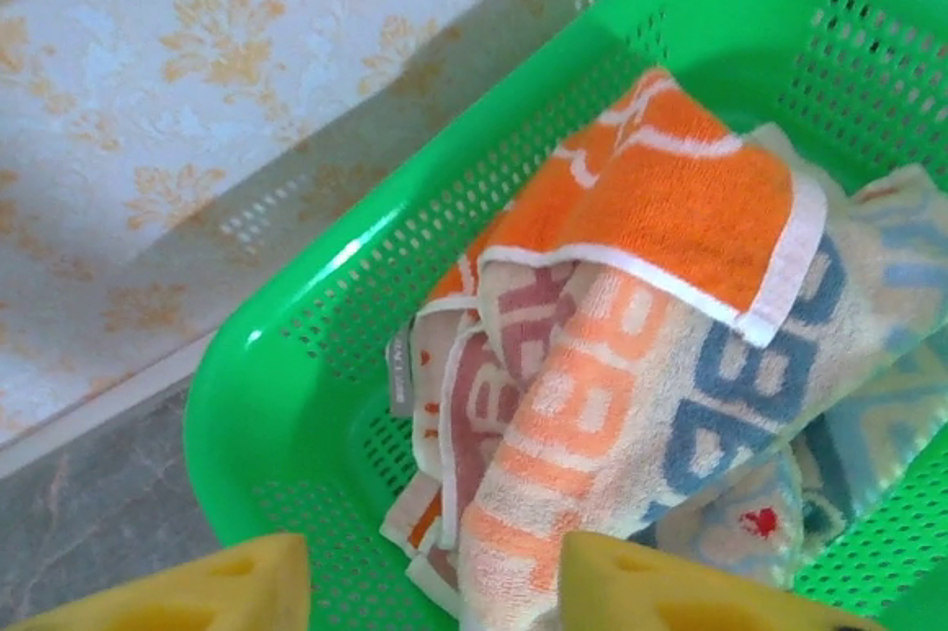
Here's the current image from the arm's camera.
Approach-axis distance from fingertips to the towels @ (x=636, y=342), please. around 13.3 centimeters
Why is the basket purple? The basket isn't purple; it's bright green.
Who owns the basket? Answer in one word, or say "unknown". Unknown
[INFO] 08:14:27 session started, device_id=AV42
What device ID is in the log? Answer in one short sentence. The device ID in the log is AV42.
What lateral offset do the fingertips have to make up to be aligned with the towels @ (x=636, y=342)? 7.2 centimeters right
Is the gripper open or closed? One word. Open
